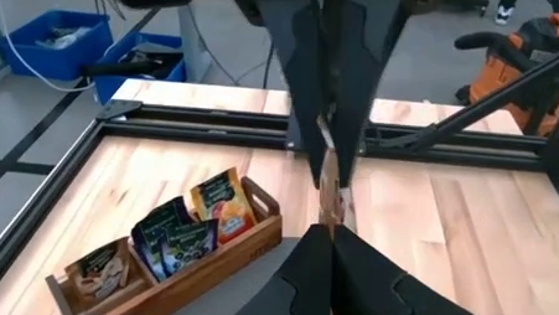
How far does the camera sit from the wooden tray at (218,270)? A rough figure will do. -> Approximately 45 centimeters
Checking: how far is the surface at (3,168) from my camera right now? A rough figure will do. -> Approximately 188 centimeters
How far does the surface at (119,44) lie from the point of view of this shot? A rough figure will do. -> Approximately 242 centimeters
